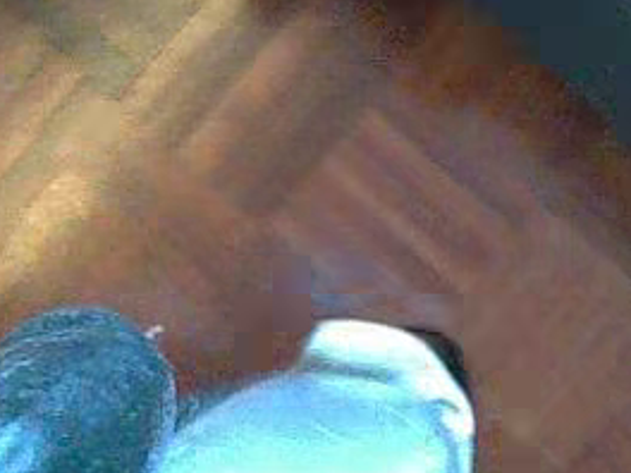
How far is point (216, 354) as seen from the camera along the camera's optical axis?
2.199 feet

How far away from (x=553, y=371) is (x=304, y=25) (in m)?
0.288

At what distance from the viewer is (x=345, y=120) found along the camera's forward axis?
2.159 ft

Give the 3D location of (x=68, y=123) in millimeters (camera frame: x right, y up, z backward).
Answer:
(-162, 73, -679)

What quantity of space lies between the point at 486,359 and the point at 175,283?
0.218 meters

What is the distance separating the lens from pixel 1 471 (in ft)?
0.222

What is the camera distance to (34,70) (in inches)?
26.77

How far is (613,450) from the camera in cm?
64.2

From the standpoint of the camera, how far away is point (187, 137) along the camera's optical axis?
67.1 cm

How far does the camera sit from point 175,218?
67.2cm

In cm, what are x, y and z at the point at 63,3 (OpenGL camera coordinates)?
(-16.3, 15.1, -67.8)

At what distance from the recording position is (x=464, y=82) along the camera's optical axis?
0.647 m

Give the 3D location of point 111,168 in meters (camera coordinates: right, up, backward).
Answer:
(-0.134, 0.043, -0.676)

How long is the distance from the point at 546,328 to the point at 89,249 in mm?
315

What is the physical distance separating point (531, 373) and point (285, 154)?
22.5 centimetres

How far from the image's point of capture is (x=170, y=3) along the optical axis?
67.2 centimetres

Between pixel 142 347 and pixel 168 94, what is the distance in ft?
1.932

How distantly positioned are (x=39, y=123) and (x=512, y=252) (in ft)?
1.074
